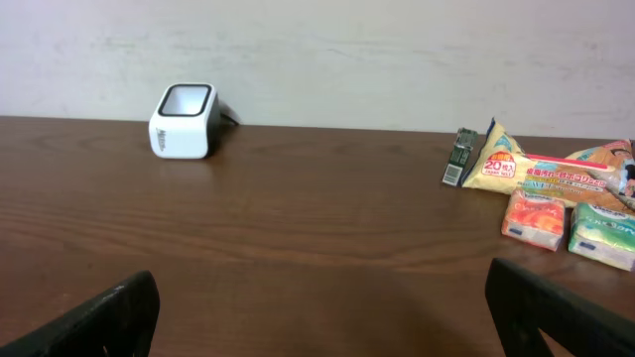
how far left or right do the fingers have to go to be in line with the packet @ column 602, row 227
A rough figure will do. right: 30 cm
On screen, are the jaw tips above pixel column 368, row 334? yes
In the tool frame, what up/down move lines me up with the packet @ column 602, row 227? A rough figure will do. down: 11 cm
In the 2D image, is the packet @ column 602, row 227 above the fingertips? yes
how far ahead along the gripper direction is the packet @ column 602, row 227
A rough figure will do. about 21 cm
